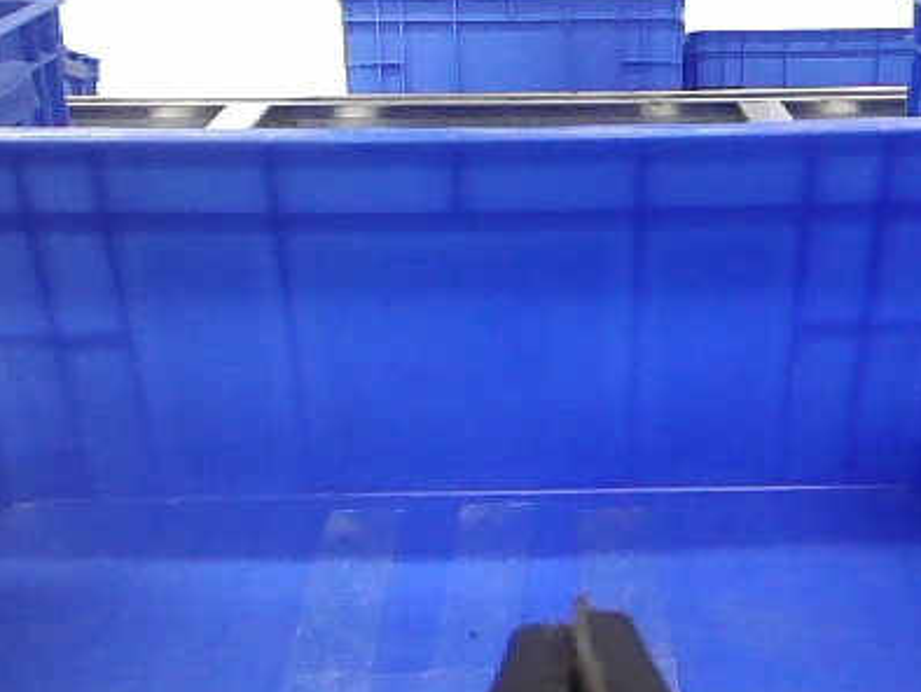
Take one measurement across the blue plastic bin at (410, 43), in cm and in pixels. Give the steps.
True size: about 36.7 cm
Edges: (347, 45), (684, 41)
Apparent size = sqrt((684 - 347)^2 + (45 - 41)^2) = 337 px
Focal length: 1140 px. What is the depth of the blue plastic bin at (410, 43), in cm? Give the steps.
Distance = focal length * true size / apparent size = 1140 * 36.7 / 337 = 124.1 cm
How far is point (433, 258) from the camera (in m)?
0.431
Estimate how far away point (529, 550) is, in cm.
44.9
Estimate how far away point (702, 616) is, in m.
0.415
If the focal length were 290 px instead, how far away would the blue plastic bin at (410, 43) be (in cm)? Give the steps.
Distance = focal length * true size / apparent size = 290 * 36.7 / 337 = 31.6 cm
